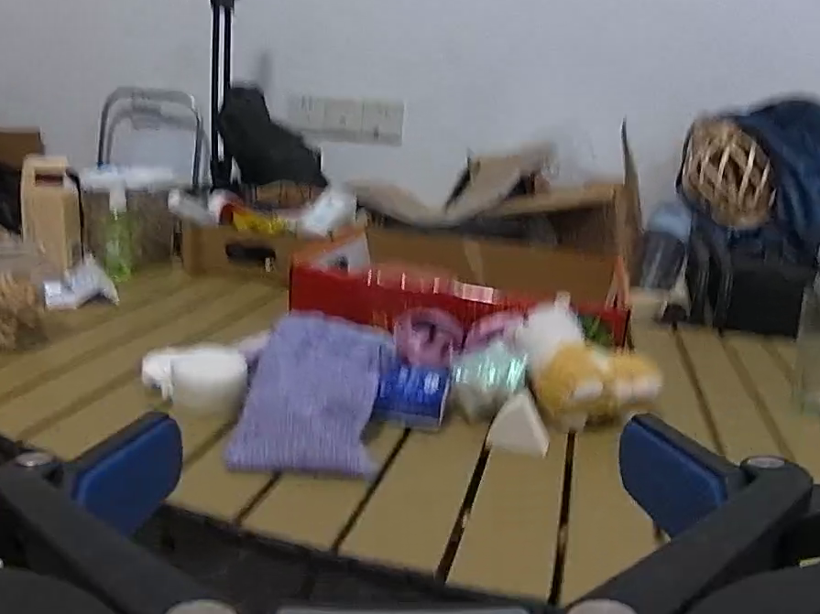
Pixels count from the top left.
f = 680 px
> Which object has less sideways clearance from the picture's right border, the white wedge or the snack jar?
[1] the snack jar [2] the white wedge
[2] the white wedge
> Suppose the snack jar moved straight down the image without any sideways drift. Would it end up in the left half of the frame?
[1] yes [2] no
[1] yes
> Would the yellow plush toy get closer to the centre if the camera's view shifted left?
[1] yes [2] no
[2] no
